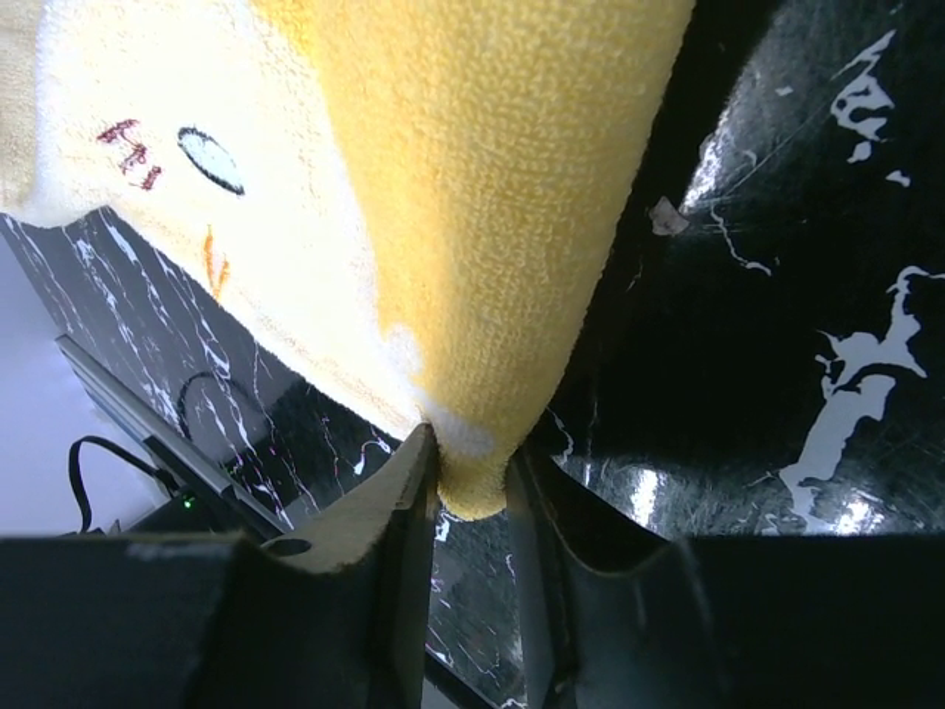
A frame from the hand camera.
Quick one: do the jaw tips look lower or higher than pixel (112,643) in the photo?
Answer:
Higher
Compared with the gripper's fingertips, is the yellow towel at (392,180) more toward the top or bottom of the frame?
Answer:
Top
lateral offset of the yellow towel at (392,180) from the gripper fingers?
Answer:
Left 12 millimeters
